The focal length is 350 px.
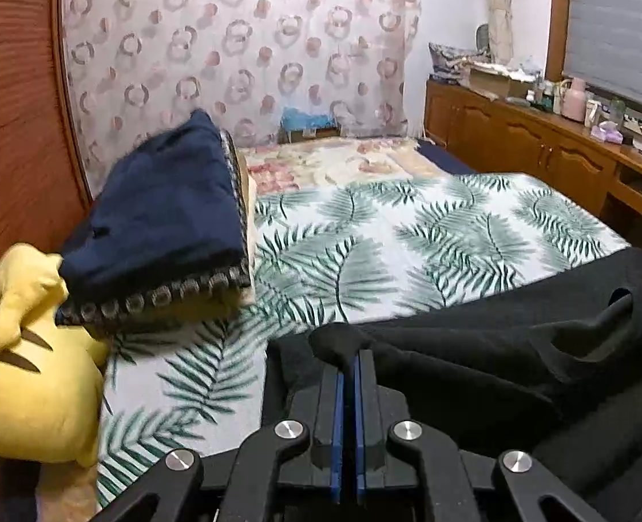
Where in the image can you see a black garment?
[500, 347]

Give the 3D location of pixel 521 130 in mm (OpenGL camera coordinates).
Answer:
(977, 661, -1466)

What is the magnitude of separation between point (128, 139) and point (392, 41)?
5.618 ft

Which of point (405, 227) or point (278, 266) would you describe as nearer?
point (278, 266)

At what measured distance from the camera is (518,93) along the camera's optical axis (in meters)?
1.54

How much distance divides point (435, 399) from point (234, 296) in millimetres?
191

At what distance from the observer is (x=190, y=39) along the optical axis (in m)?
1.61

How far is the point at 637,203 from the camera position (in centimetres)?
94.5

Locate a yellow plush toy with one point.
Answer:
[32, 366]

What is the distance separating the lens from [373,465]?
0.06 meters

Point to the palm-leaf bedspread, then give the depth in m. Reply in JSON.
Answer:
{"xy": [414, 244], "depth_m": 0.382}

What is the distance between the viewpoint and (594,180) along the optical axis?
1.12 m

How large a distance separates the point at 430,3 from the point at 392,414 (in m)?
2.50

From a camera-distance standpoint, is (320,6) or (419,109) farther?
(419,109)

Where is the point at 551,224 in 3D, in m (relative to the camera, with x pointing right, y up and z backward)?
(0.319, 0.054, -0.417)

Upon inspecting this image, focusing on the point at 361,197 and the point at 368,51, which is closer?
the point at 361,197

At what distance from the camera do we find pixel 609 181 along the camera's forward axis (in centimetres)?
105.0

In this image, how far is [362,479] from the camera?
60mm

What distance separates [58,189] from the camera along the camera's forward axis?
85.9cm

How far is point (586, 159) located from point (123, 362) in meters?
1.64
